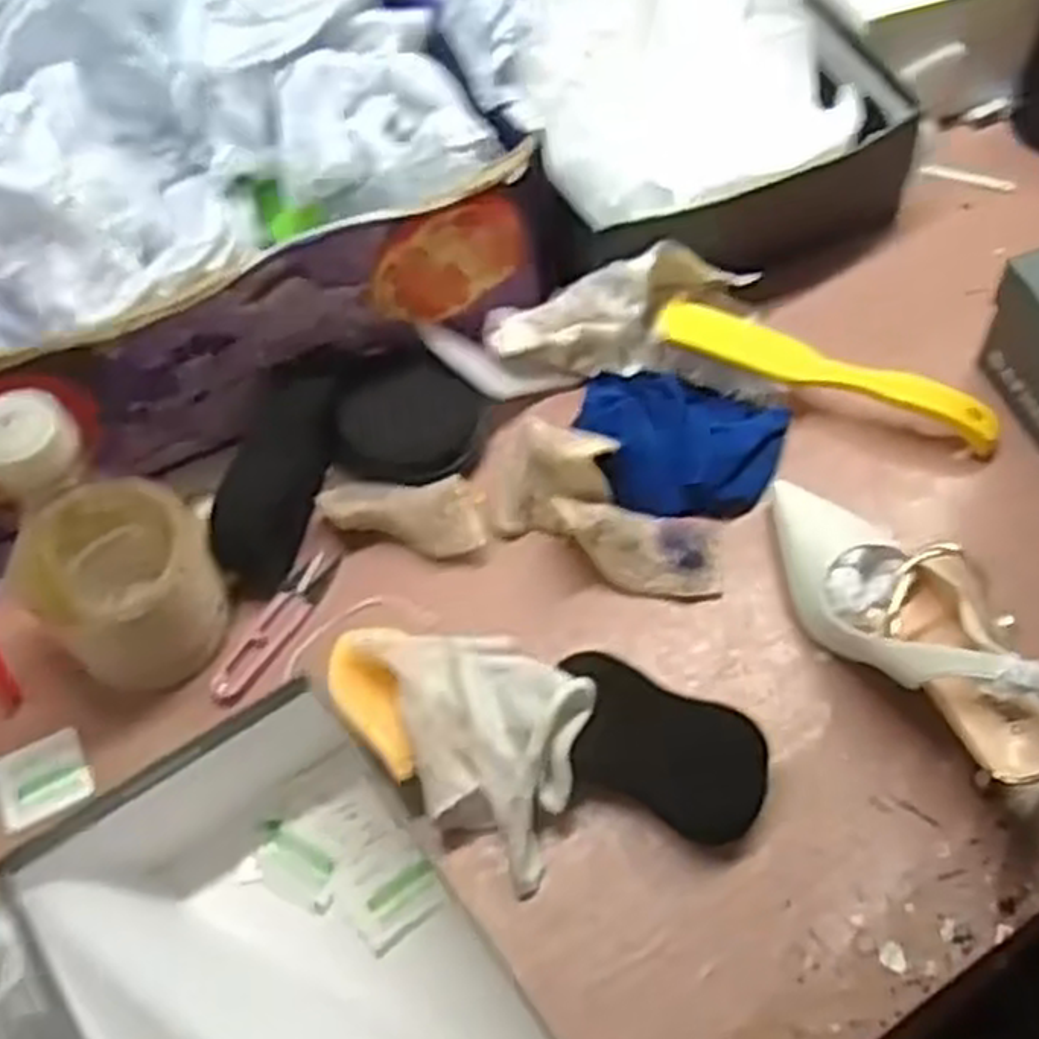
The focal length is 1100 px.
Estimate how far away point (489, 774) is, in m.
0.55
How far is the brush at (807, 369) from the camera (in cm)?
70.1
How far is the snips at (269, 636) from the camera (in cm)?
62.9
